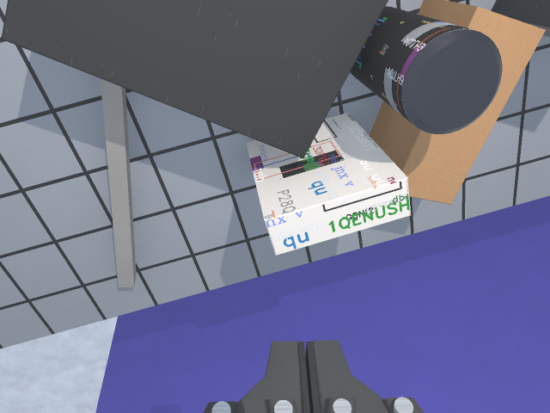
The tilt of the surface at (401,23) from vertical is 0°.
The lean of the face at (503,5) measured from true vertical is 0°.
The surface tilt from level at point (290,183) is 90°.
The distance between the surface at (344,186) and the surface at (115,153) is 180 millimetres.
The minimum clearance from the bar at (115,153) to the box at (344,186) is 94 millimetres.
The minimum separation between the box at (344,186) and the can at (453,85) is 31 millimetres.
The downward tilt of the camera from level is 58°.
